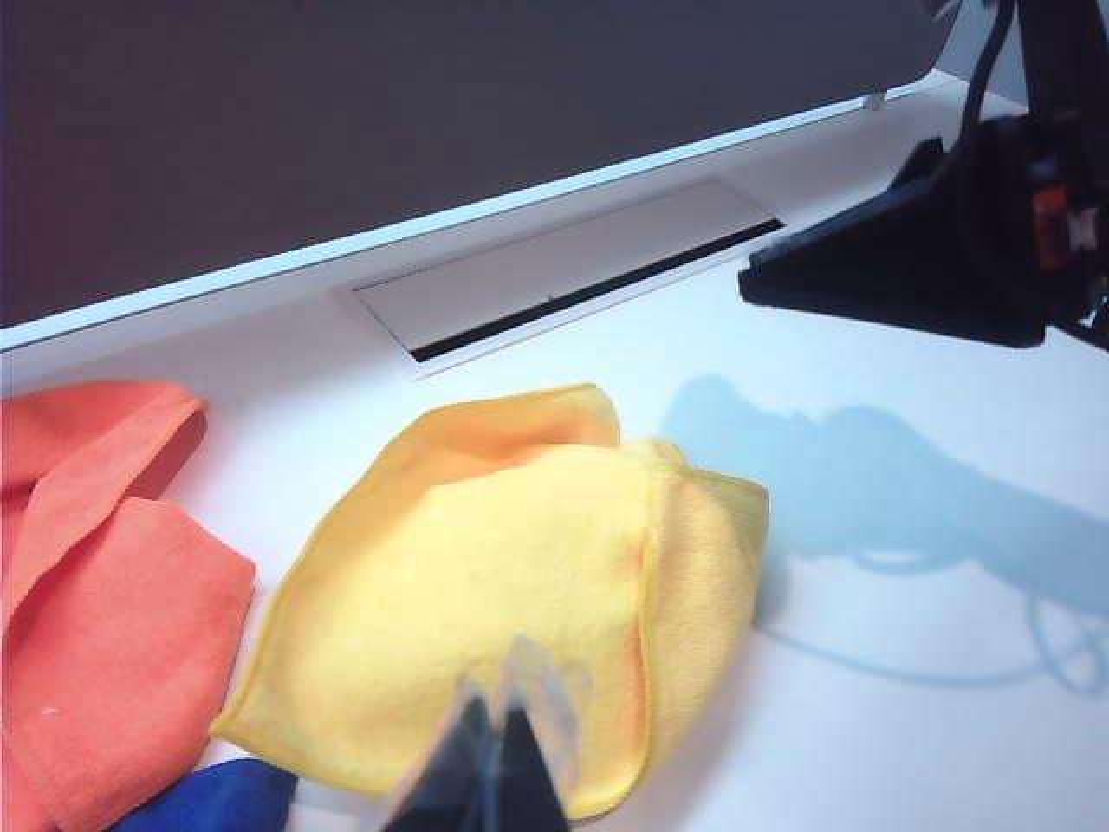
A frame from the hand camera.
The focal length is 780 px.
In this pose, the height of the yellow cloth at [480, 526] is 3 inches.
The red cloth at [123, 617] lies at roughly 13 inches from the camera.
